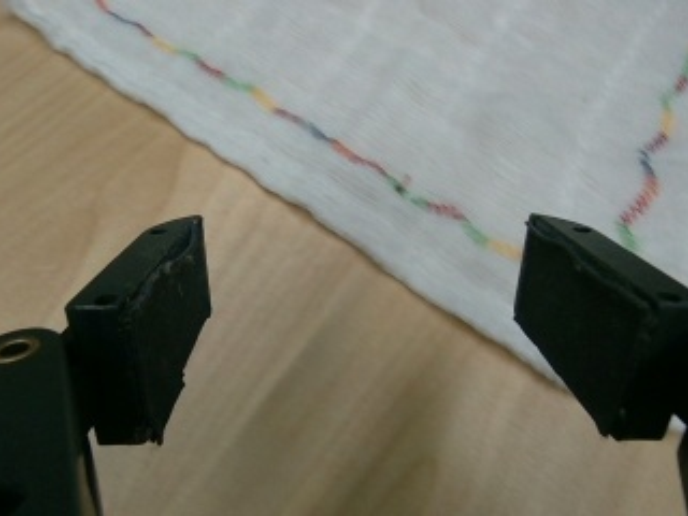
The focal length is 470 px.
Operator: Please compare point (158,160) and point (216,327) and say which is nearer to the camera. Tell me briefly.
Robot: The nearer one is point (216,327).
Operator: what's the real distance the cloth at (478,119) to the worktop at (16,194)
Report lengths in centimeters. Tell me briefly.
Robot: Somewhere around 16.3cm.
Operator: Please tell me the depth of the worktop at (16,194) as seen from the camera. Report lengths in centimeters. Tell me briefly.
Robot: Somewhere near 15.3cm.
Operator: Guess how far the cloth at (478,119) is from the lens. Report lengths in centimeters. Tell me briefly.
Robot: About 17.2cm.
Operator: What's the camera depth reading for point (218,239), in centimeters? Tell me briefly.
Robot: The camera is 14.7cm from point (218,239).
Operator: Point (136,321) closer than 14cm to the lens? (Y/N)
Robot: Y
